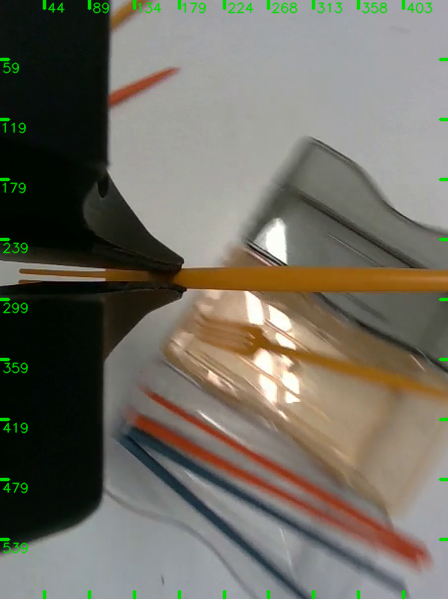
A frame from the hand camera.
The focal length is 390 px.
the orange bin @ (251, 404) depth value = 28 centimetres
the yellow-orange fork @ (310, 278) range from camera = 13 centimetres
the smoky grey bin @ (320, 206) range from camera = 30 centimetres
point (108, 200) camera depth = 8 centimetres
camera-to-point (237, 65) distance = 32 centimetres
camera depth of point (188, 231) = 30 centimetres
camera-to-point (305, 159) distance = 31 centimetres
